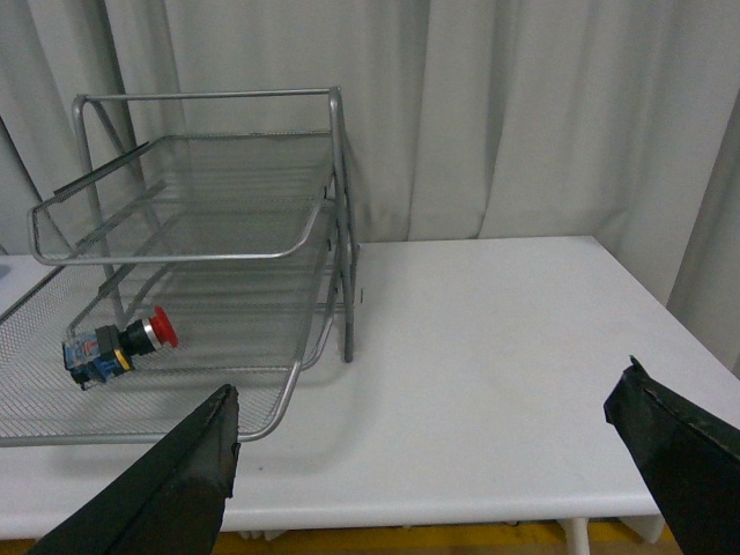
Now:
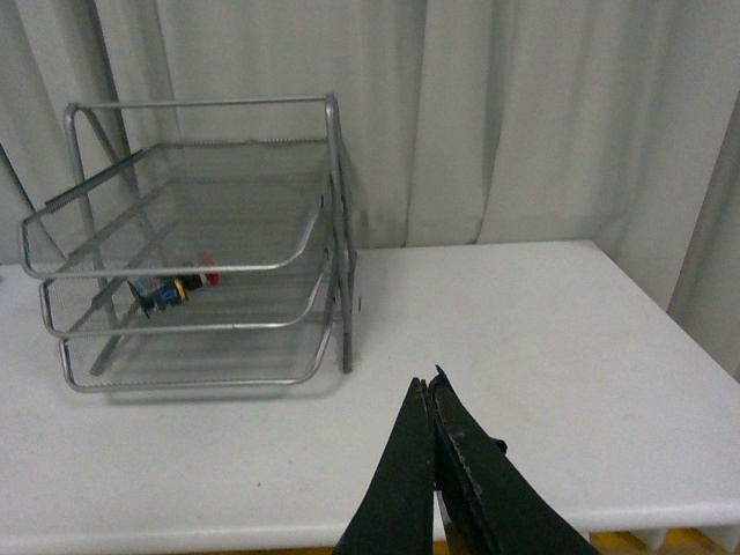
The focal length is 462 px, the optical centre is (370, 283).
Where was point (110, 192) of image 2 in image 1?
[117, 183]
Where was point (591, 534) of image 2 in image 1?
[588, 522]
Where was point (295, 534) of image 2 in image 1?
[296, 516]
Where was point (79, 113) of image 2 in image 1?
[87, 105]
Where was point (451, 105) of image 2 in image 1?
[454, 100]
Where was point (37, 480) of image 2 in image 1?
[45, 462]
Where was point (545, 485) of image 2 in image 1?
[541, 472]
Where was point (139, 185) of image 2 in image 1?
[145, 177]
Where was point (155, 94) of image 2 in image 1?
[161, 84]
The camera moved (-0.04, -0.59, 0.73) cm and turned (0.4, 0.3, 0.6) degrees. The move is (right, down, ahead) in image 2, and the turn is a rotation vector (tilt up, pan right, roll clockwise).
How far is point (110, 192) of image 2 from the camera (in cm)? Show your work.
In image 1: (117, 183)
Lens distortion: small
Without the rotation = (117, 183) rotated by (-0.4, -0.3, -0.6) degrees = (113, 189)
Disparity in x = 113 - 110 = 3 px, too small to triangulate
Estimated depth ≈ 52.9 cm
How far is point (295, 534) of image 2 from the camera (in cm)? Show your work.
In image 1: (296, 516)
Lens distortion: small
Without the rotation = (296, 516) rotated by (-0.4, -0.3, -0.6) degrees = (296, 521)
Disparity in y = 521 - 534 = -13 px
Pixels from centre = 521 - 283 = 238 px
Depth = (focal length * move down - pixels from centre * move ahead) / disparity = (462 * (-0.59) - 238 * 0.73) / (-13) = (-272.58 - 173.74) / (-13) = -446.32 / (-13) = 34.3 cm
